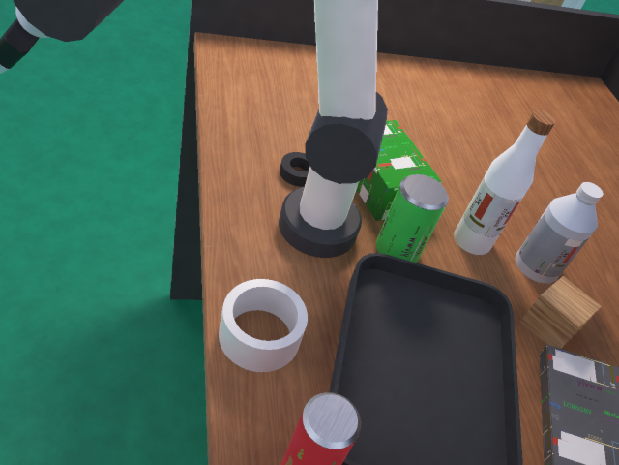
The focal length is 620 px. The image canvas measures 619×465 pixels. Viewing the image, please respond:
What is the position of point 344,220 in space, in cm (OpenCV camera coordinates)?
(4.9, -1.7, 85.9)

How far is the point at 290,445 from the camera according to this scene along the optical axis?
0.582 m

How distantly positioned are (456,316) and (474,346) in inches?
1.88

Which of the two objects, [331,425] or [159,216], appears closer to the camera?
[331,425]

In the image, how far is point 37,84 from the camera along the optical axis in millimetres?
2324

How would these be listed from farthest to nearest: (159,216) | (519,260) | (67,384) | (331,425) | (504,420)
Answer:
(159,216)
(67,384)
(519,260)
(504,420)
(331,425)

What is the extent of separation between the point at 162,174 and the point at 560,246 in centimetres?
155.4

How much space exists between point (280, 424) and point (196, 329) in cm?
110.4

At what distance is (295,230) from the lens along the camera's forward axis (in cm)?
83.2

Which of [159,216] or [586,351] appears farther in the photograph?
[159,216]

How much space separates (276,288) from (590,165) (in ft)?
2.374

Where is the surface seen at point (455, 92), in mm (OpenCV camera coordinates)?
(290, -278, 1229)

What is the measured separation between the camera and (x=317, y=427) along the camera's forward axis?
533mm

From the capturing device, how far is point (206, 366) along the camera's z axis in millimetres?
710

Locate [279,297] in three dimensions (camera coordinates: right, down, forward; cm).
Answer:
(-3.7, 7.9, 74.6)

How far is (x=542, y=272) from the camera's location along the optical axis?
2.931ft

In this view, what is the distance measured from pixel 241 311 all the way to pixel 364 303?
163 mm

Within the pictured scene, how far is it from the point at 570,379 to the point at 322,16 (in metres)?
0.527

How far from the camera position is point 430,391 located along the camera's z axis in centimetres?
73.7

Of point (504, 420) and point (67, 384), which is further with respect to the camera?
point (67, 384)

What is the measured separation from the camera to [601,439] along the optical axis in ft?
2.359

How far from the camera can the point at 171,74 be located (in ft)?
8.359

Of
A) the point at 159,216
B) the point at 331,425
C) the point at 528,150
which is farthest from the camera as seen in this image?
the point at 159,216
